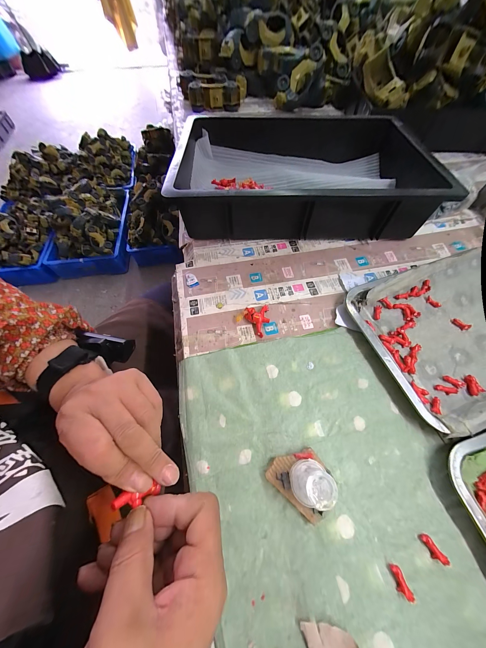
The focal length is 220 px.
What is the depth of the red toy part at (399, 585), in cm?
19.4
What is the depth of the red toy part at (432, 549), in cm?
20.5
